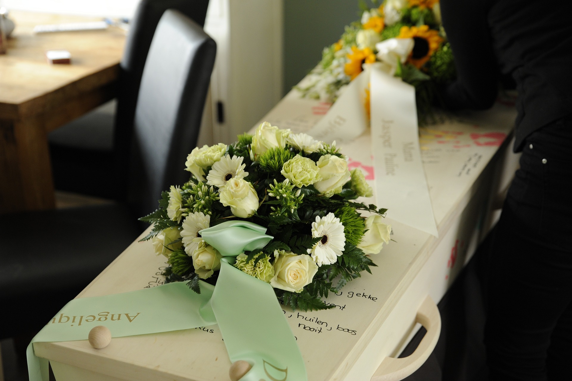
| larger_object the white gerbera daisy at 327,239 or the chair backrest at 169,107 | the chair backrest |
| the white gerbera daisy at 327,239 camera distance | 119.5 cm |
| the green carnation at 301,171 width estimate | 5.9 cm |
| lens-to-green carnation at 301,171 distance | 118.9 cm |
